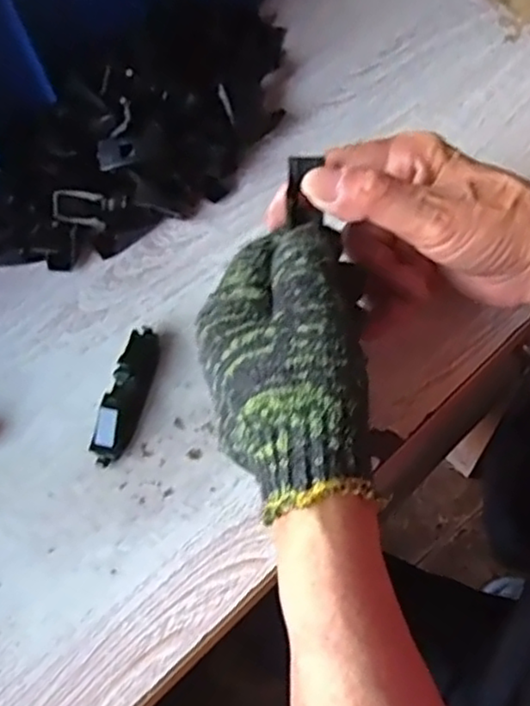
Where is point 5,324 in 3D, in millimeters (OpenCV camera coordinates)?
(-153, -14, 426)

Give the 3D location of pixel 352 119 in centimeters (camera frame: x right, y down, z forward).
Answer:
(5.8, -14.8, 46.5)

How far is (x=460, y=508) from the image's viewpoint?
3.575ft

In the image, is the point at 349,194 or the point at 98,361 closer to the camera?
the point at 349,194

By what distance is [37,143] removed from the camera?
45.0 centimetres

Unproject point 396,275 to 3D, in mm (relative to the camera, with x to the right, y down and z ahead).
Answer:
(69, -39, 363)

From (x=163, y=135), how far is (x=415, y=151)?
0.558ft

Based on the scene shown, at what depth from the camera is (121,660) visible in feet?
1.077

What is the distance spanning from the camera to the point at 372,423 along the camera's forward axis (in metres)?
0.371

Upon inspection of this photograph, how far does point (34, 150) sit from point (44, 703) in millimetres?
318

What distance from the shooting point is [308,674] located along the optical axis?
278mm

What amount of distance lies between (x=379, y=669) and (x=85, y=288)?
27.9 centimetres

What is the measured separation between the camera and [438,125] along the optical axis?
46.1 centimetres

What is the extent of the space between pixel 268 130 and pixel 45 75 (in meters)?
0.136

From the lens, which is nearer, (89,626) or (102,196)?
(89,626)

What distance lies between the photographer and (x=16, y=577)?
1.151 feet

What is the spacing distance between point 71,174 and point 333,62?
192 mm

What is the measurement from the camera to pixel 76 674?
1.073 feet

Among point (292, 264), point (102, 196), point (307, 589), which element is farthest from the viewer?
point (102, 196)

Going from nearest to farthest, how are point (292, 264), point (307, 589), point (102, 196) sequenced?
point (307, 589) → point (292, 264) → point (102, 196)

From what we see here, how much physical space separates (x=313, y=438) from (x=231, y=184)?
225 mm

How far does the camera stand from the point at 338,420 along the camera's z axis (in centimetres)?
28.1
